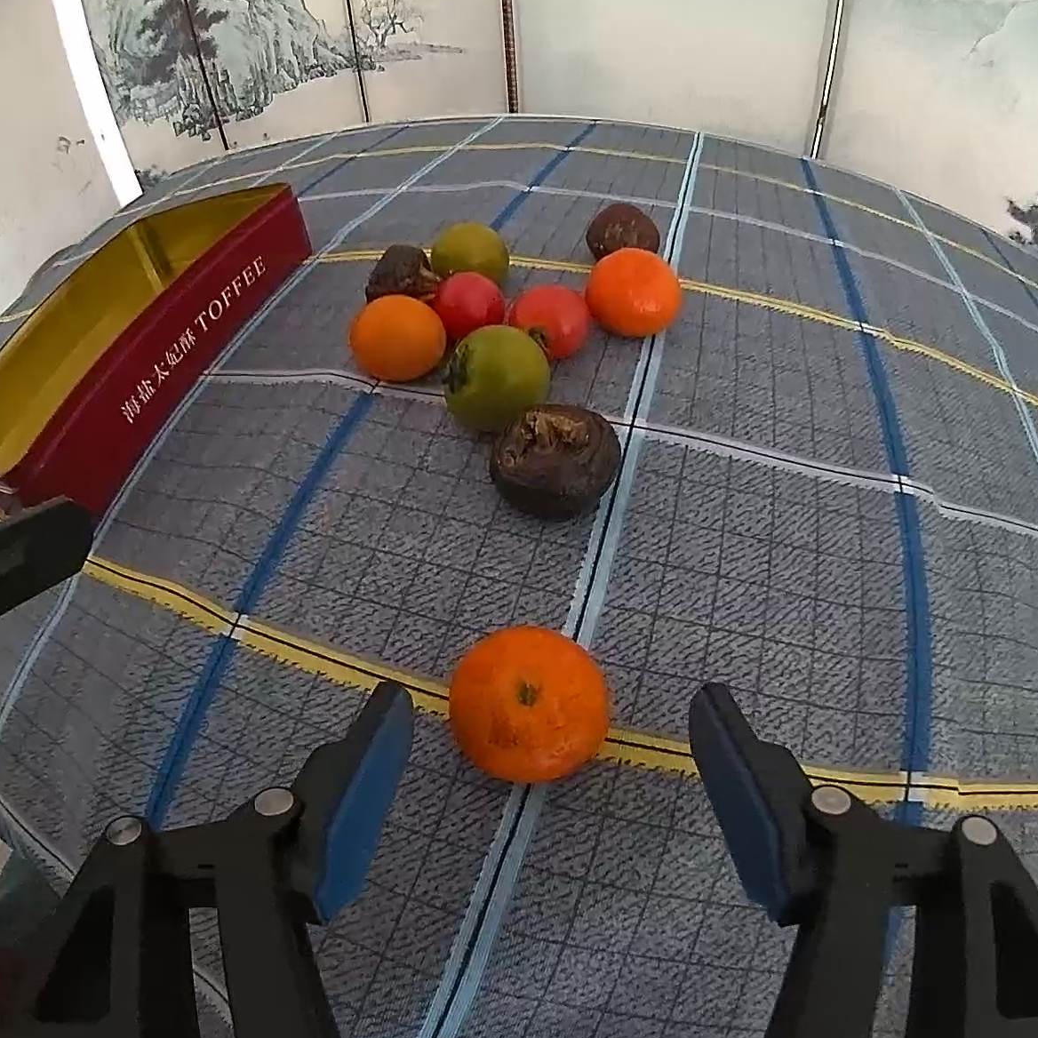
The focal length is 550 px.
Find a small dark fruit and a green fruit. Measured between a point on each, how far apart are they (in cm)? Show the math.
Small dark fruit: at (555, 459), depth ~ 15.4 cm
Green fruit: at (497, 375), depth ~ 16.6 cm
Gap in the image plane ~ 3.5 cm
Depth gap = 16.6 - 15.4 = 1.2 cm
Total distance = sqrt(gap in the image plane**2 + depth gap**2) = sqrt(3.5**2 + 1.2**2) = 3.7 cm
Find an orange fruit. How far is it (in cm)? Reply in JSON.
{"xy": [398, 335], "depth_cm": 18.6}
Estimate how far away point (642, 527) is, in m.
0.167
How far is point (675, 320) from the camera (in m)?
0.225
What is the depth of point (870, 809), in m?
0.067
